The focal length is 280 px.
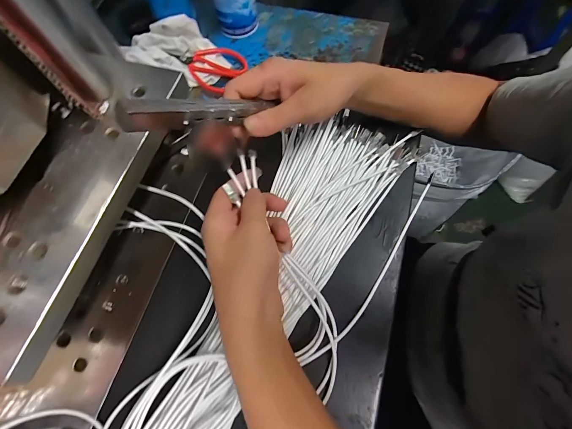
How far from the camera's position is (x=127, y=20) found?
1.556ft

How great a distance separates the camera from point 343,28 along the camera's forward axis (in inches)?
18.32

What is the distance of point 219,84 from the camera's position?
1.404ft

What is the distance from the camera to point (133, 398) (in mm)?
270

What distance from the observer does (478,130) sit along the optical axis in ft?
1.172

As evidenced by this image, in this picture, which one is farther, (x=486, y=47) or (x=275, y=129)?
(x=486, y=47)

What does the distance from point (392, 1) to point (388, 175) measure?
87.6 cm

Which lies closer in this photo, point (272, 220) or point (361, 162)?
point (272, 220)

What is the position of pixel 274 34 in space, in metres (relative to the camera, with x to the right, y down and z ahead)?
(-0.018, -0.290, 0.457)

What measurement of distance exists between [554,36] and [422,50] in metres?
0.435

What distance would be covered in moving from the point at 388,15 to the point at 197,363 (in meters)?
1.189

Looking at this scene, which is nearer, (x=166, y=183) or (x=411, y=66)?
(x=166, y=183)

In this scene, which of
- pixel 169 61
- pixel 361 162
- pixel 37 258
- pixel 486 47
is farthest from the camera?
pixel 486 47

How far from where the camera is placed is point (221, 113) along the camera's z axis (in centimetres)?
24.2

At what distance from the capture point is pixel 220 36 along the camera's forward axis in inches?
18.02

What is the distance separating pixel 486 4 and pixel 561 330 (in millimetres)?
1268

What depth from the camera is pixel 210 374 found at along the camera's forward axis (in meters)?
0.255

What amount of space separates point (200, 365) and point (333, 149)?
0.279m

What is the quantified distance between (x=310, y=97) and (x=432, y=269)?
362mm

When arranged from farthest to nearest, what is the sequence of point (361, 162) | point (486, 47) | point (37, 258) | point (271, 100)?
point (486, 47) → point (361, 162) → point (271, 100) → point (37, 258)

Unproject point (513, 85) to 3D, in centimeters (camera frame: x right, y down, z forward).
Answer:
(26.3, -15.0, 32.9)

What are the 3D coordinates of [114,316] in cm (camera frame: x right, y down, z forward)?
(-18.9, 11.3, 31.3)

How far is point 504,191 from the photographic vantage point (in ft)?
3.969
